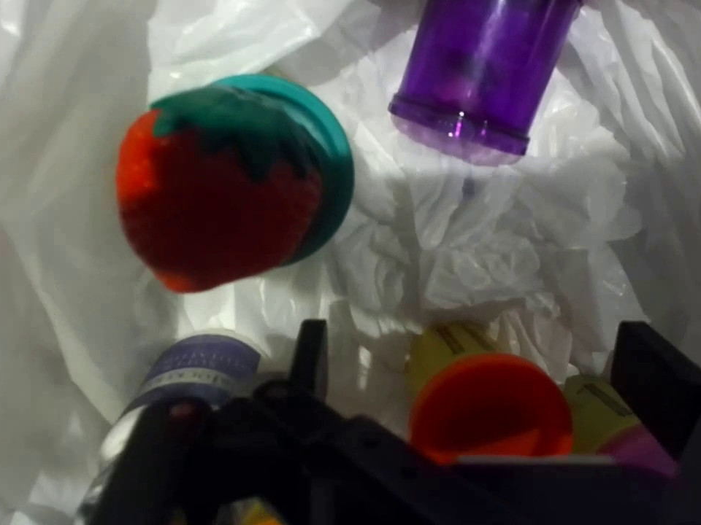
Input: The fake-looking strawberry at [217, 208] and the white bottle at [205, 364]: which of them is farther from the lens?
Output: The white bottle.
Input: How much more remote from the camera is the purple-lidded tub at [636, 449] than the teal-lidded tub at [338, 175]? (Unit: cm)
Output: Approximately 3.0 cm.
Input: If I'm looking through this camera, how far away is the red-lidded tub at [490, 407]? (Unit: cm)
Output: Approximately 16.1 cm.
Input: I'd like the distance from the camera to the spot at [323, 92]. (Unit: cm)
Output: Approximately 18.0 cm.
Input: The white bottle at [205, 364] is how far from the spot at [642, 44]? (Unit: cm)
Output: Approximately 16.9 cm.
Input: What depth would a depth sensor at the camera report for the spot at [8, 426]? (Unit: cm)
Output: Approximately 12.6 cm.
Input: Give me the depth of the spot at [545, 326]. (Unit: cm)
Output: Approximately 19.8 cm.
Input: does the spot at [642, 44] exceed 30 cm in distance from the camera
Output: No.
